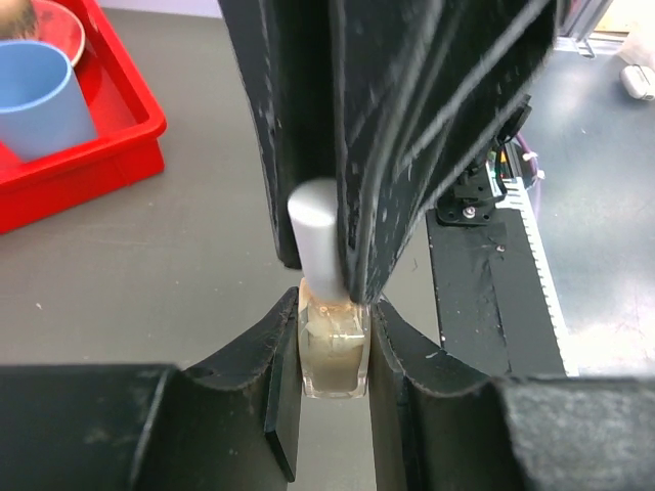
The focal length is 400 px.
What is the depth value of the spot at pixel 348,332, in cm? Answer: 10.8
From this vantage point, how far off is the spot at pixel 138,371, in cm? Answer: 3.5
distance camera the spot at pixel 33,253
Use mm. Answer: 387
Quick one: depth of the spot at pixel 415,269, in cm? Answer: 41.7
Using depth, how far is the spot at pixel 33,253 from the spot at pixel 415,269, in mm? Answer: 381
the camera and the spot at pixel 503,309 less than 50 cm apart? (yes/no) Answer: Yes.
